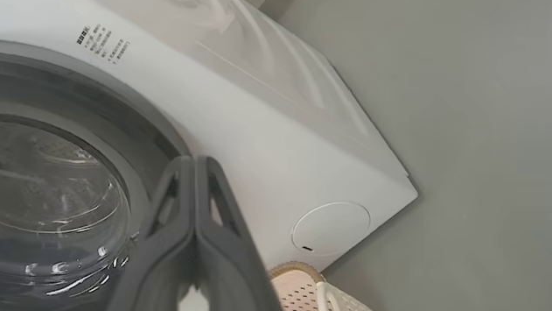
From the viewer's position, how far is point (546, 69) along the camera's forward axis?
61.3 cm

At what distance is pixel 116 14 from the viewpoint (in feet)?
1.30

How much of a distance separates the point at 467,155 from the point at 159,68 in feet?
1.44

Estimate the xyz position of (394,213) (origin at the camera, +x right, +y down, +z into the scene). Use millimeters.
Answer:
(154, 77, 637)

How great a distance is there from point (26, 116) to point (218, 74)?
207mm

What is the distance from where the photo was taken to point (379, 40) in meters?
0.91

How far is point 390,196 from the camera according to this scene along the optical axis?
24.13 inches

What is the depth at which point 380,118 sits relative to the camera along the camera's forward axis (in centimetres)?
80.9

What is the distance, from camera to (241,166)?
53.1 cm

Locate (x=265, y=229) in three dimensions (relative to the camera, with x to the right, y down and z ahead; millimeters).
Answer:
(-18, 99, 600)

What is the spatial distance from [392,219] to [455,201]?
0.310 feet

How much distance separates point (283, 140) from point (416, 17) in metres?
0.47

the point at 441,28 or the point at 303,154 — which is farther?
the point at 441,28

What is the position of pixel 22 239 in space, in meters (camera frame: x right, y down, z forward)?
(-0.378, 0.129, 0.587)

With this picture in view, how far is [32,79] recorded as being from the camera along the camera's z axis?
34.9 cm

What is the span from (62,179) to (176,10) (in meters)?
0.27

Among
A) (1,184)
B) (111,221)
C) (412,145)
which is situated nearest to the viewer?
(1,184)

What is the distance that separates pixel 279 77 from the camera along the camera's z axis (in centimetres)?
59.9

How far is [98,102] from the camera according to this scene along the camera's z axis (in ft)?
1.27

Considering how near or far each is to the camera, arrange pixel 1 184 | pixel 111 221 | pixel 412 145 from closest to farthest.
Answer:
pixel 1 184 < pixel 111 221 < pixel 412 145

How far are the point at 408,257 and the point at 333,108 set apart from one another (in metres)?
0.23

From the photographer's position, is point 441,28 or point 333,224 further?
point 441,28
